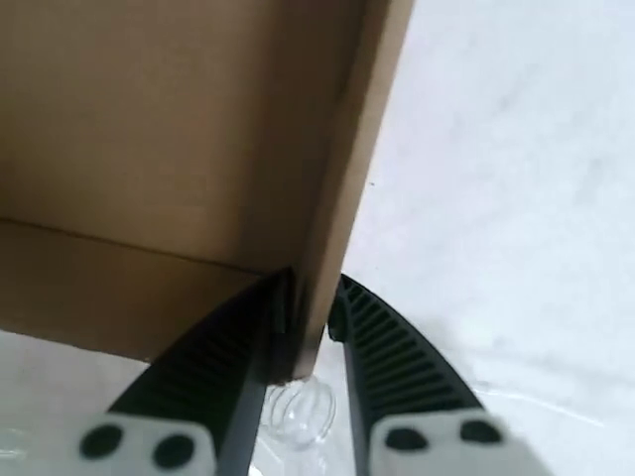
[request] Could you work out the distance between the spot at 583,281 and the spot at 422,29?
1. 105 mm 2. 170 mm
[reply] 1. 105 mm
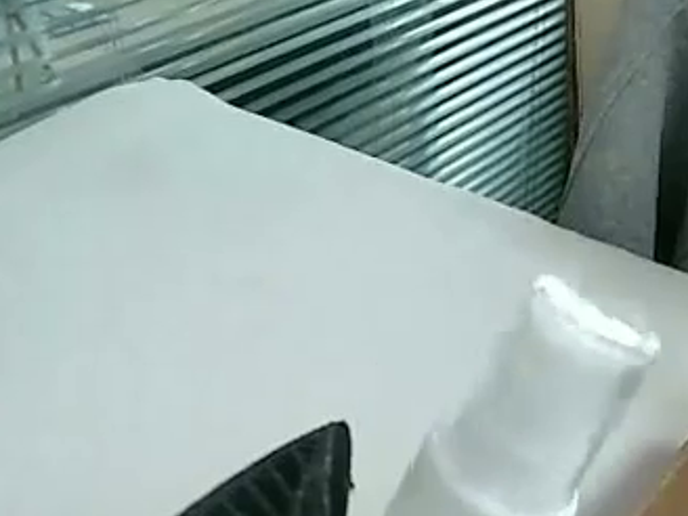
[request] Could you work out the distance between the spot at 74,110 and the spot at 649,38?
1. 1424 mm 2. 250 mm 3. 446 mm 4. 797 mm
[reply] 3. 446 mm
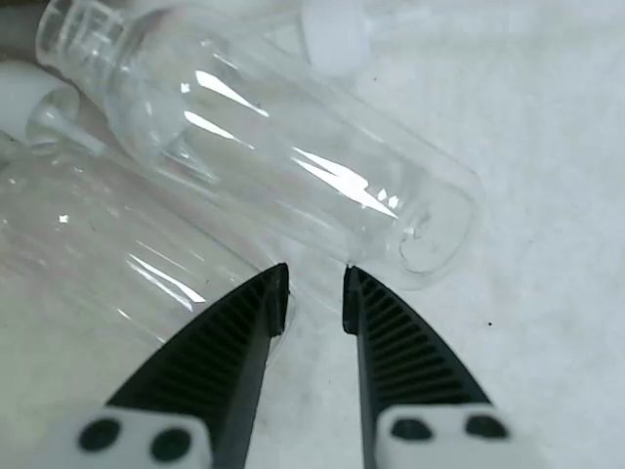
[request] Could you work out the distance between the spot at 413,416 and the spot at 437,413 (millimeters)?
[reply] 4 mm.
